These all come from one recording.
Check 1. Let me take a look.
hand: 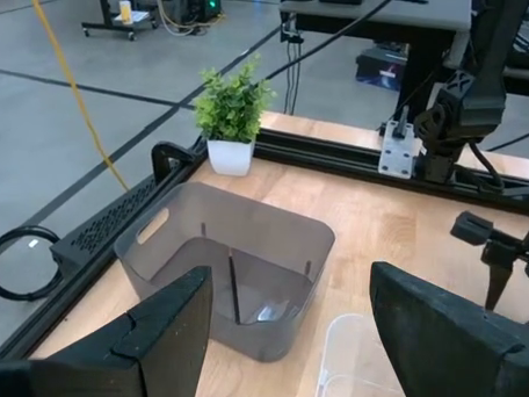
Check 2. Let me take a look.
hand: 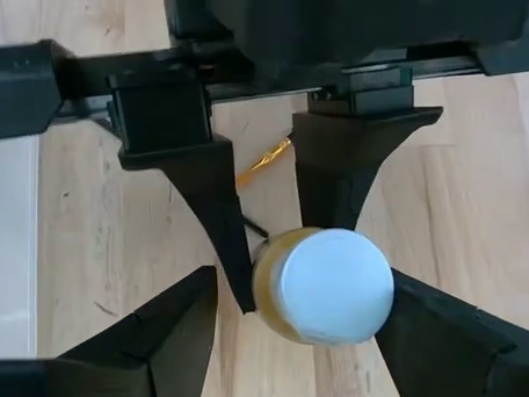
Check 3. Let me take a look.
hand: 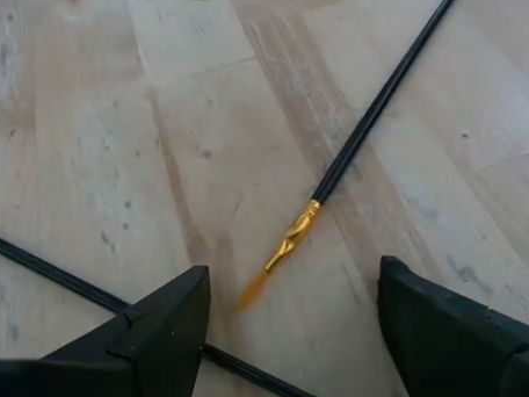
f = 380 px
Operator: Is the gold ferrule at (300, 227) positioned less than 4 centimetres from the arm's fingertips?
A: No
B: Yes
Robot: B
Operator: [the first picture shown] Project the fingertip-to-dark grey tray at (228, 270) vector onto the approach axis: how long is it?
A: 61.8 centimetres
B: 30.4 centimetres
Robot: B
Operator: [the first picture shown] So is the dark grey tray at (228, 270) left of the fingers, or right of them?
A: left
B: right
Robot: A
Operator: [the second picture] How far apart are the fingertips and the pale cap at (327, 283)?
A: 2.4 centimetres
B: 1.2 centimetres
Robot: A
